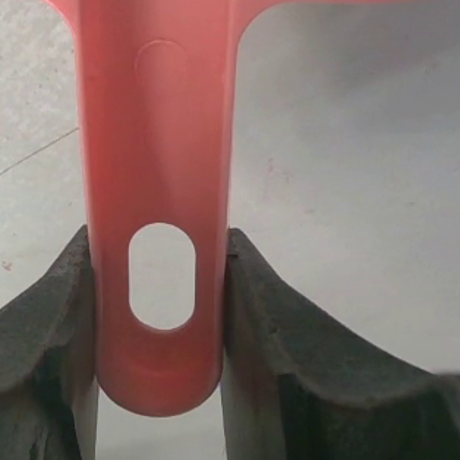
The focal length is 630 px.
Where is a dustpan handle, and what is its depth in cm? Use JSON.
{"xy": [154, 28], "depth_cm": 9.8}
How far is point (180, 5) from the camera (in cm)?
9.7
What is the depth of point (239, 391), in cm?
9.4
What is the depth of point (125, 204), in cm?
10.8
